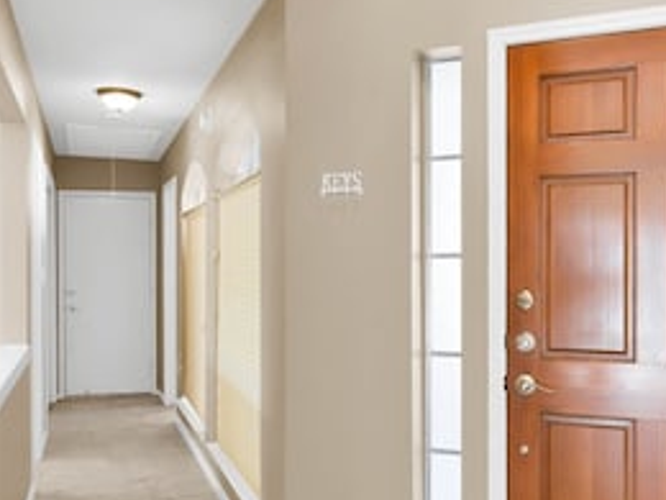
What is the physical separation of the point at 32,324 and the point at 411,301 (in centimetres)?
275

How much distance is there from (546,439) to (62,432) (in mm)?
4640

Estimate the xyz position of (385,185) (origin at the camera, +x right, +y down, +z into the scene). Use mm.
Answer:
(190, -219, 2643)

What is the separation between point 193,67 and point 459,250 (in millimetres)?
2371

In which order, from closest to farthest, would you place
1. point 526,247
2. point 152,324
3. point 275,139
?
1. point 526,247
2. point 275,139
3. point 152,324

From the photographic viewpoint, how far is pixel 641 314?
2246 millimetres

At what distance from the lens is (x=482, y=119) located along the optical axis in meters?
2.49

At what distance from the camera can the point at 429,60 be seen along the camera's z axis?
267 cm

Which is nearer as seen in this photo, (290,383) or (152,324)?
(290,383)

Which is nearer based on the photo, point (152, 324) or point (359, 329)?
point (359, 329)

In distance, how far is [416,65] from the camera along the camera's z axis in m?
2.63

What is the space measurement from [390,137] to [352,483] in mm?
1227

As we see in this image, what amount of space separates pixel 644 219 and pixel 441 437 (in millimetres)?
1019

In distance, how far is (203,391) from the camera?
518 cm

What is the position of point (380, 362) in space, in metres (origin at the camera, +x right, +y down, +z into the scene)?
(0.17, 0.40, 2.64)

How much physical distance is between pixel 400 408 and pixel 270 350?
2.18 ft

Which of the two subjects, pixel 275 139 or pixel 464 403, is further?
pixel 275 139

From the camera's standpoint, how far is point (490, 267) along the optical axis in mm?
2448

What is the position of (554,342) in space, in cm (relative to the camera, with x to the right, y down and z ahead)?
(71, 30, 237)

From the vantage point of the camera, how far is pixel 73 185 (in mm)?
7578

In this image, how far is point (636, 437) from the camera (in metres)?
2.24

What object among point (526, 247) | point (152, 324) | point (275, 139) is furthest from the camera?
point (152, 324)

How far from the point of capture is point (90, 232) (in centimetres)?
766
